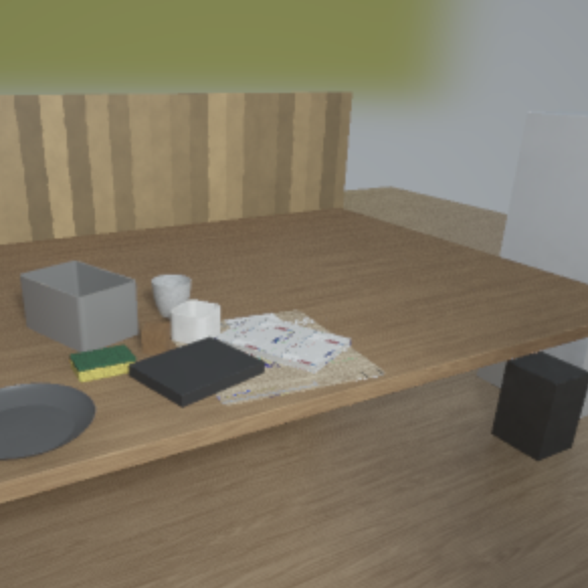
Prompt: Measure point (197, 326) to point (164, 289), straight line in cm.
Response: 13.8 centimeters.

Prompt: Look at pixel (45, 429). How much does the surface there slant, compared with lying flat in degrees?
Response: 0°.

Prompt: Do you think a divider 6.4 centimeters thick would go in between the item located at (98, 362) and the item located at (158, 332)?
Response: No.

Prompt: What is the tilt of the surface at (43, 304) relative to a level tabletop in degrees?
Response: 90°.

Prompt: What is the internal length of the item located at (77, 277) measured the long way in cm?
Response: 17.5 centimeters.

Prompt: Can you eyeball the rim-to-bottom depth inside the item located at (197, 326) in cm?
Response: 4.4 centimeters.

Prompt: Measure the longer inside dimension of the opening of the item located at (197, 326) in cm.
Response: 6.6 centimeters.

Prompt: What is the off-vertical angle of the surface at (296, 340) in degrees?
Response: 90°.

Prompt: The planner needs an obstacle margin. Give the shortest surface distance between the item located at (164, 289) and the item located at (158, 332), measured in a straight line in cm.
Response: 11.2 centimeters.

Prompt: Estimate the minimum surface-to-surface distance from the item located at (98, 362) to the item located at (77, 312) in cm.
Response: 4.3 centimeters.

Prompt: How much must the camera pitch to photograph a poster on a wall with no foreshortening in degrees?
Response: 19°.

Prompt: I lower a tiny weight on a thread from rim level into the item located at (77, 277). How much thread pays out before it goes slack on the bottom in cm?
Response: 9.6 centimeters.

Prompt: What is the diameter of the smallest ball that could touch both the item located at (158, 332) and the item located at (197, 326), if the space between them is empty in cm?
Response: 1.5 centimeters.

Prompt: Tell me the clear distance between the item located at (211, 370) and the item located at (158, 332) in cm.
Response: 2.7 centimeters.

